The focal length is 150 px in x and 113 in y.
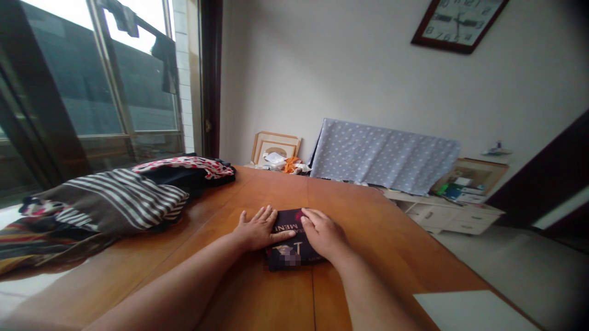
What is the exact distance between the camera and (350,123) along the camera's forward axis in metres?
1.263

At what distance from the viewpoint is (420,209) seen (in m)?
1.617

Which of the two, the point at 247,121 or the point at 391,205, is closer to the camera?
the point at 391,205

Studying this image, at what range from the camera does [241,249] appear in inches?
11.45

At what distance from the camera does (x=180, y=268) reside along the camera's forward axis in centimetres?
22.9

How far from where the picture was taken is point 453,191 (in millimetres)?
1701

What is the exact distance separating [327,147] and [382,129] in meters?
0.516

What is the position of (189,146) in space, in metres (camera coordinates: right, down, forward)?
(-1.047, -0.301, 1.444)

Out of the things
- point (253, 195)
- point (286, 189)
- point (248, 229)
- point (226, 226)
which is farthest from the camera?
point (286, 189)

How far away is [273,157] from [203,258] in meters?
1.384

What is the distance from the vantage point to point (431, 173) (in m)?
1.501

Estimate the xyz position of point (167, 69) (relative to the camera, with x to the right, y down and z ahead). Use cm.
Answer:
(-147.0, -152.7, 168.4)

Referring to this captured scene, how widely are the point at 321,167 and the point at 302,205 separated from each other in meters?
0.922

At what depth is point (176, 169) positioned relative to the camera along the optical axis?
52.2 cm

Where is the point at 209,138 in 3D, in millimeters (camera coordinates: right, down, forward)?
(-788, -382, 1331)

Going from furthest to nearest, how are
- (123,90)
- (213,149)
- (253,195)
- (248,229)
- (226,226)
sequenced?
(123,90)
(213,149)
(253,195)
(226,226)
(248,229)

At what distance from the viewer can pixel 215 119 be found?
1.272 m

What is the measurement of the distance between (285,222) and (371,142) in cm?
131.7

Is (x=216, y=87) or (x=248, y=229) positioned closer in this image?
(x=248, y=229)

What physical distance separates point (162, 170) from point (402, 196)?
189.4 cm

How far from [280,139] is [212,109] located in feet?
2.205

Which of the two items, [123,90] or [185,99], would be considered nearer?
[185,99]

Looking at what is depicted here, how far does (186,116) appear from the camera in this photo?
1294mm
